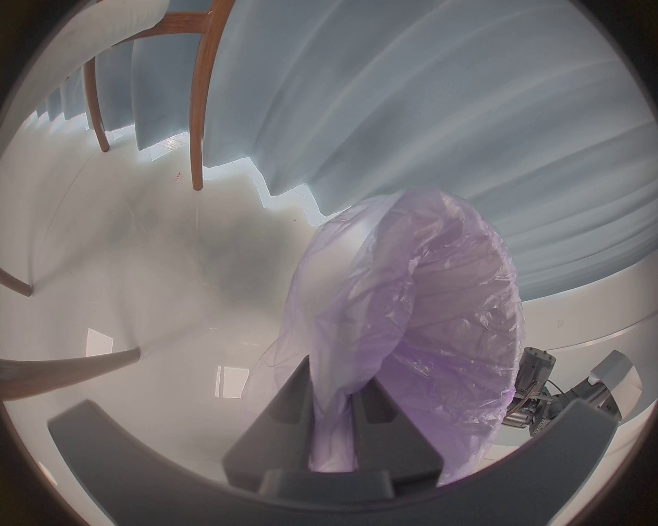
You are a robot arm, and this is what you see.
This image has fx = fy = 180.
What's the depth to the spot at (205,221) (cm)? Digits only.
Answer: 37.8
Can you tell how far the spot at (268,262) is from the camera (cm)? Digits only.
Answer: 45.6
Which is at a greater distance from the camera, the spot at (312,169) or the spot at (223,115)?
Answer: spot at (312,169)
